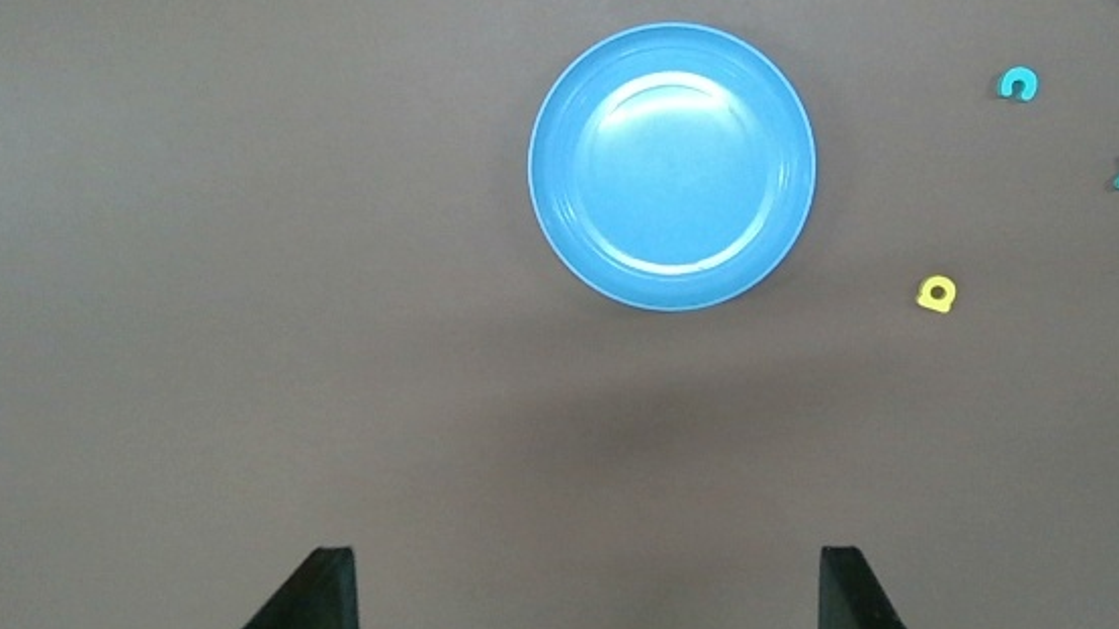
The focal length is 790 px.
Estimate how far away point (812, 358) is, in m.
0.582
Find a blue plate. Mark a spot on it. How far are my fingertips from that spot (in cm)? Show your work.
Where the fingertips would meet: at (590, 564), depth: about 16.4 cm
Blue plate: at (573, 209), depth: about 56.0 cm
Ahead = object depth - fingertip depth = 56.0 - 16.4 = 39.6 cm
Right of the fingertips: about -3.7 cm
Down from the fingertips: about -10.4 cm
Straight-line distance = sqrt(ahead^2 + right^2 + down^2) = sqrt(39.6^2 + (-3.7)^2 + (-10.4)^2) = 41.1 cm
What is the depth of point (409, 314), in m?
0.587
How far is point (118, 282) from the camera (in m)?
0.591
